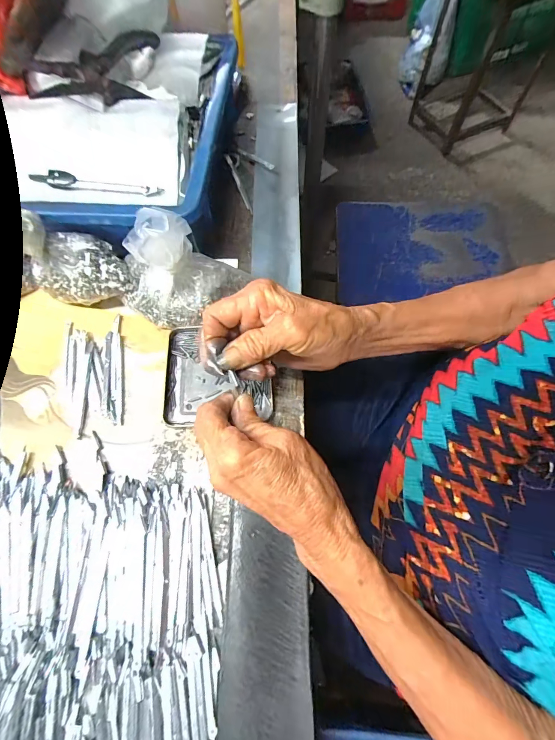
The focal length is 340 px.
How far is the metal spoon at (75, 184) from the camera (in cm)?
31.0
